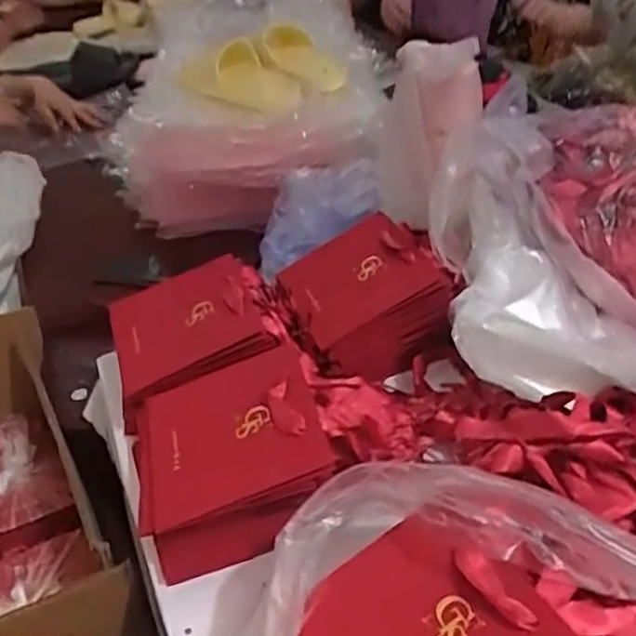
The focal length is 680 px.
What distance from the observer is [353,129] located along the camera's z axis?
1.01 m

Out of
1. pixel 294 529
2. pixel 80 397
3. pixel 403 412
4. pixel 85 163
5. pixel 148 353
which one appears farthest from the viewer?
pixel 85 163

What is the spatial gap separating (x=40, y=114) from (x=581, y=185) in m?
1.18

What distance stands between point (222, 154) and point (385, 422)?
61.7 centimetres

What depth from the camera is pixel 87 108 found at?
1506 millimetres

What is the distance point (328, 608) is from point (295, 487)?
0.09 metres

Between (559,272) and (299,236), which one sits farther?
(299,236)

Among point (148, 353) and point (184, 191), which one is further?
point (184, 191)

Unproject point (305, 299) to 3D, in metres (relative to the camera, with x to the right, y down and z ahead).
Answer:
(-0.013, -0.018, 0.674)

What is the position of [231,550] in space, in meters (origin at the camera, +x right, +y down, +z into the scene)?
(-0.067, 0.182, 0.527)

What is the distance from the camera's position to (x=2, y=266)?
1.04 metres

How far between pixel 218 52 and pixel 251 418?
739 mm

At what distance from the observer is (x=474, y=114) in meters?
0.67

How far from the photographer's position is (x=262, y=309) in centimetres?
65.3

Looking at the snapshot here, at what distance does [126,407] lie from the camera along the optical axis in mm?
627

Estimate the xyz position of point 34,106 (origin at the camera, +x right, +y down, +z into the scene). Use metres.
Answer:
(-0.583, -0.435, 1.391)

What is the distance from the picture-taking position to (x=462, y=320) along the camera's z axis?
57.2cm

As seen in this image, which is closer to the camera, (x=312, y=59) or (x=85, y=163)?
(x=312, y=59)

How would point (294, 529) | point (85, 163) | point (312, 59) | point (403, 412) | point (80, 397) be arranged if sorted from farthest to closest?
point (85, 163)
point (312, 59)
point (80, 397)
point (403, 412)
point (294, 529)

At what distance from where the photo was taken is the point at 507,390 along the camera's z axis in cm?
60.1

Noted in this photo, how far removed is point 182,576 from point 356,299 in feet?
1.00

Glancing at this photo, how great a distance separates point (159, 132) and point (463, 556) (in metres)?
0.77

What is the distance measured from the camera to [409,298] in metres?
0.66
